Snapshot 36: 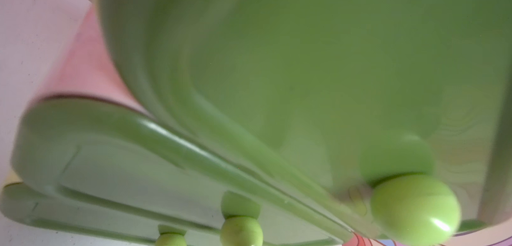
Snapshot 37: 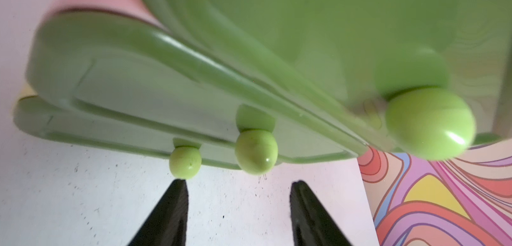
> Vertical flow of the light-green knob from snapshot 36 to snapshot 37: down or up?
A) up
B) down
A
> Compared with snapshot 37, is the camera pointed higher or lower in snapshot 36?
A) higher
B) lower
A
